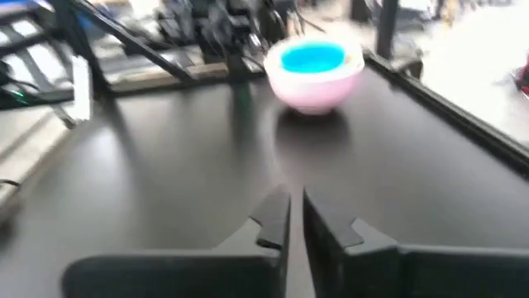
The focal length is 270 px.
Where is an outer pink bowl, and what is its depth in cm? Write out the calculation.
Position in the image: (311, 92)
Edges: (268, 75), (356, 75)
Span in the image = 356 - 268 = 88 px
Physical span ≈ 15.1 cm
Depth = focal length * physical span / span in the image = 270 * 15.1 / 88 = 46.3 cm
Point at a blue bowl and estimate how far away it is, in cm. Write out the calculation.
Position in the image: (312, 57)
Edges: (281, 57), (345, 57)
Span in the image = 345 - 281 = 64 px
Physical span ≈ 12.5 cm
Depth = focal length * physical span / span in the image = 270 * 12.5 / 64 = 52.7 cm
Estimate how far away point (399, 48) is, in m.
2.820
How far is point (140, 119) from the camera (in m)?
0.565
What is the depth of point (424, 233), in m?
0.287
